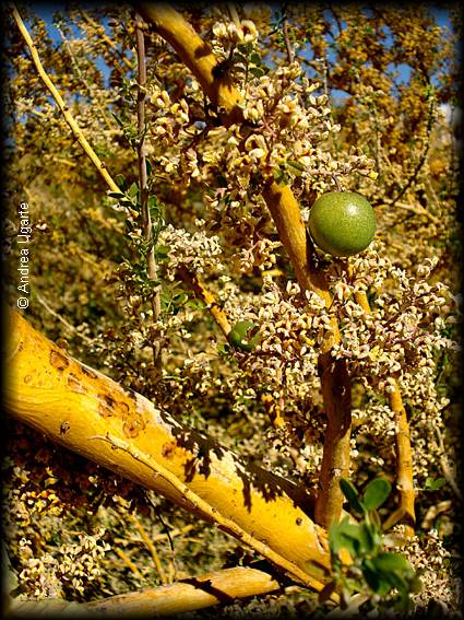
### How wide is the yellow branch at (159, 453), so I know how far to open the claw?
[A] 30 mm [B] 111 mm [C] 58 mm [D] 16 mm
[A]

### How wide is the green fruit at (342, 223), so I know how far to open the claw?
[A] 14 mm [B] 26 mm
[B]

